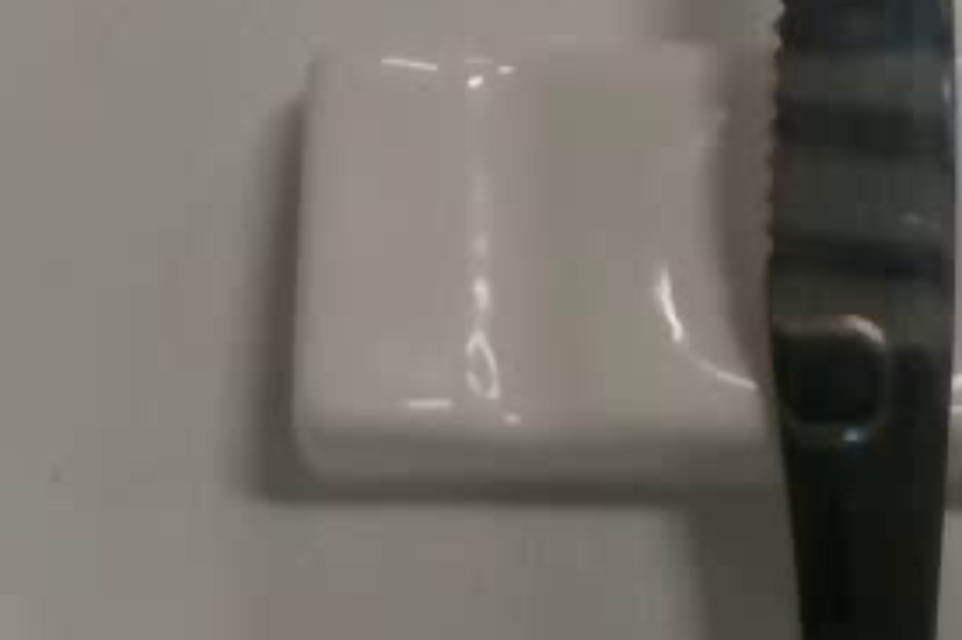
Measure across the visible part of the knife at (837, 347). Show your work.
Actual size ~ 1.7 cm
Edge pixels: (771, 347), (953, 347)
Apparent size = 953 - 771 = 182 px
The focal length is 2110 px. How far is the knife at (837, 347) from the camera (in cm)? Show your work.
Distance from the camera = focal length * actual size / apparent size = 2110 * 1.7 / 182 = 19.7 cm
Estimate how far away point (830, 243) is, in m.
0.200
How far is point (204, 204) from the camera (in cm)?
22.2
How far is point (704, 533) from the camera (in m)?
0.215
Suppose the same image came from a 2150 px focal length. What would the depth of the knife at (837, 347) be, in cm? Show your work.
Distance from the camera = focal length * actual size / apparent size = 2150 * 1.7 / 182 = 20.1 cm
